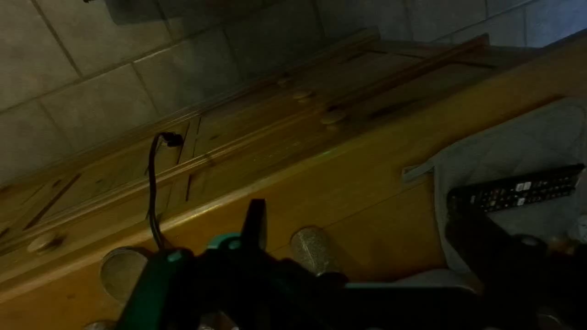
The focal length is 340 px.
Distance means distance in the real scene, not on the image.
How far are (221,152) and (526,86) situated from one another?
17.19 inches

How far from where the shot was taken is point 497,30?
127.8 cm

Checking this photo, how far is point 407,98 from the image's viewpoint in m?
0.51

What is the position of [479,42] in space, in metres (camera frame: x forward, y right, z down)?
(0.645, 0.351, -0.239)

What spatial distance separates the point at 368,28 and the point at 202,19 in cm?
55.9

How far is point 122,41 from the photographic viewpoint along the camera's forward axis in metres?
1.05

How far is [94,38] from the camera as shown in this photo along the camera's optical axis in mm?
1033

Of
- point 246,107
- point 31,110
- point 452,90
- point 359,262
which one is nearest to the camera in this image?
point 452,90

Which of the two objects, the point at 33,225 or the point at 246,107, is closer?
the point at 33,225

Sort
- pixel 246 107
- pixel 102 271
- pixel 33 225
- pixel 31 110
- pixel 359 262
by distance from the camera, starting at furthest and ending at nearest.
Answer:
1. pixel 31 110
2. pixel 246 107
3. pixel 33 225
4. pixel 359 262
5. pixel 102 271

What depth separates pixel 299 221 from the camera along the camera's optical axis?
1.259 ft

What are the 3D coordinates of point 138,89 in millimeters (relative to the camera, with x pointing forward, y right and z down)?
(1106, -517, -258)

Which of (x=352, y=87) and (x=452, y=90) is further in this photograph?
(x=352, y=87)

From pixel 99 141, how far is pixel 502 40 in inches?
59.92

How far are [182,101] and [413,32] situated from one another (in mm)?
858

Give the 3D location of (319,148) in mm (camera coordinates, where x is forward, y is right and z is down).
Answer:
(377, 27, -22)

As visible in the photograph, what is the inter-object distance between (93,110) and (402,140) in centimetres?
107.9

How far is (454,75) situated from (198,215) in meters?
0.45

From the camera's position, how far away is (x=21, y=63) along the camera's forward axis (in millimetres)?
1022

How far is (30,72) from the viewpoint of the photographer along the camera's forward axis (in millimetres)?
1033

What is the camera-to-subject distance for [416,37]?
4.029ft

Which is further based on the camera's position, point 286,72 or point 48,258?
point 286,72

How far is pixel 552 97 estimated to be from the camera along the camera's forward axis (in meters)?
0.39
